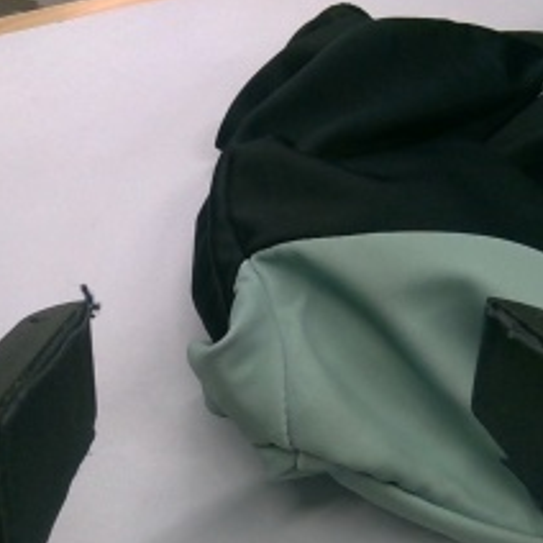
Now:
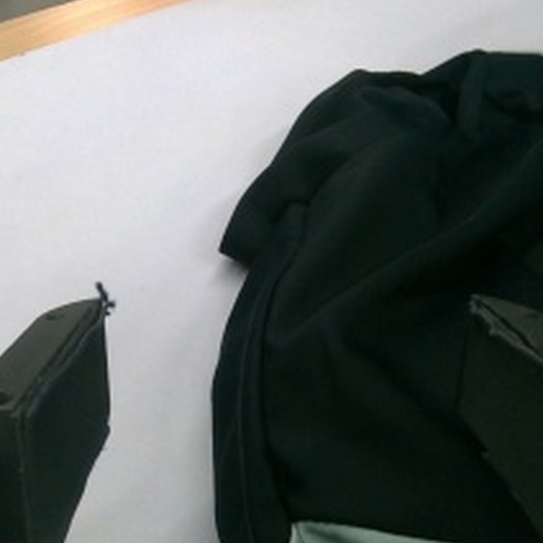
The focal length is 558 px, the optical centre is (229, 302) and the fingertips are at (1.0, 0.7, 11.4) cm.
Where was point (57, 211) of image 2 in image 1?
[83, 122]
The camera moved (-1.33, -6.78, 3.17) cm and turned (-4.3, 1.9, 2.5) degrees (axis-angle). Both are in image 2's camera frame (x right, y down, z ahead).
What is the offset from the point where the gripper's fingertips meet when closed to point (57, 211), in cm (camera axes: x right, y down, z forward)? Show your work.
Same point in image 1: (83, 122)
Lens distortion: small
With the camera's turn undone = (83, 122) rotated by (4.3, -1.9, -2.5) degrees = (50, 80)
Disparity in y = 80 - 211 = -131 px
Pixels from centre = 80 - 302 = -222 px
Depth = (focal length · move down - pixels from centre · move ahead) / disparity = (558 · (-6.78) - (-222) · 3.17) / (-131) = (-3783.24 - (-703.74)) / (-131) = -3079.5 / (-131) = 23.5 cm
Right of the camera = (x - centre x) · depth / focal length = (57 - 229) · 23.5 / 558 = -7.2 cm
Down from the camera = (y - centre y) · depth / focal length = (211 - 302) · 23.5 / 558 = -3.8 cm
Offset = (right, down, depth) - fingertips = (-7.2, -3.8, 23.5) - (1.0, 0.7, 11.4) = (-8.2, -4.5, 12.1) cm
Would closing now pinch that exact spot? no
